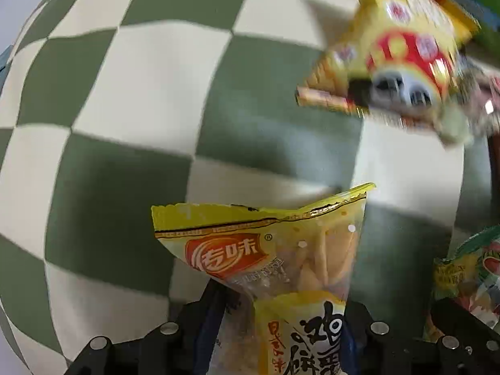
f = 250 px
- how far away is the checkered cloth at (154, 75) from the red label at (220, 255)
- approximately 0.114 m
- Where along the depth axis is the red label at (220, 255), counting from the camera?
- approximately 0.084 m
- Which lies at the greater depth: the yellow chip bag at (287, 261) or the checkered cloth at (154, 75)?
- the checkered cloth
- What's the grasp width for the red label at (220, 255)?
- approximately 0.014 m
